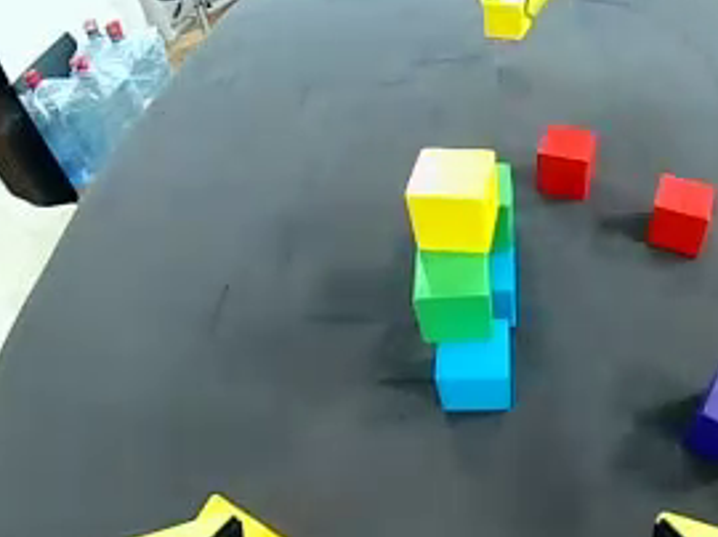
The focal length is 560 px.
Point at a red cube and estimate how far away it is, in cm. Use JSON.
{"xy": [682, 211], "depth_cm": 27.0}
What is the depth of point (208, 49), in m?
0.54
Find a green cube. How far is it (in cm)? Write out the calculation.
Pixel: (453, 280)
Opposite edges: (452, 253), (452, 338)
Size in pixels = 338 - 253 = 85 px
Physical size ≈ 3.5 cm
Depth = focal length × physical size / size in pixels = 560 × 3.5 / 85 = 23.1 cm
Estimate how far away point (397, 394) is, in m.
0.26
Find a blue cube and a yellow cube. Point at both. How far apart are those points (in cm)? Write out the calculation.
Blue cube: at (469, 370), depth ≈ 22.8 cm
Yellow cube: at (453, 184), depth ≈ 20.8 cm
Gap in the image plane ≈ 7.2 cm
Depth gap = 22.8 - 20.8 = 2.0 cm
Total distance = √(gap in the image plane² + depth gap²) = √(7.2² + 2.0²) = 7.5 cm
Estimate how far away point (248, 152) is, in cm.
39.5
